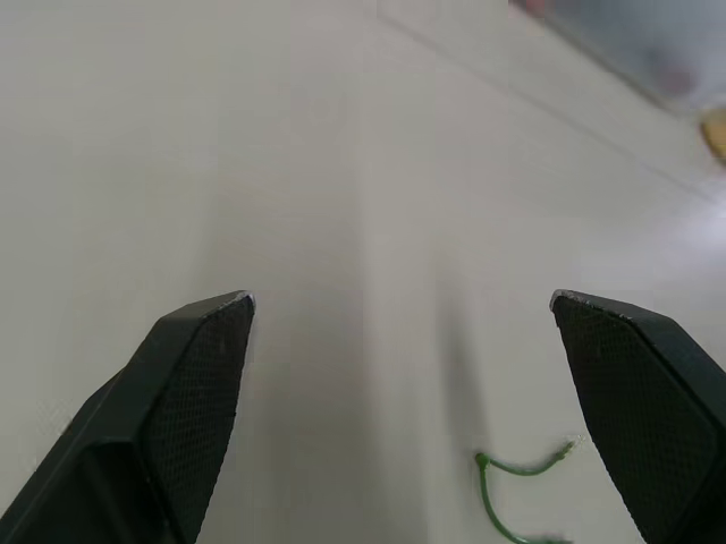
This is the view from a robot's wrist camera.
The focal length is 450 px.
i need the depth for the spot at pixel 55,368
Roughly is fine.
89 millimeters
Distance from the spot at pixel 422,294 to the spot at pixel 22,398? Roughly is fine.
112 millimeters
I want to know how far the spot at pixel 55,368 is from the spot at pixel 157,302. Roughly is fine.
25 millimeters
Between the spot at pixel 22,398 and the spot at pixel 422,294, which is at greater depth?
the spot at pixel 422,294
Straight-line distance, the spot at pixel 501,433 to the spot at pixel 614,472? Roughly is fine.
74 millimeters
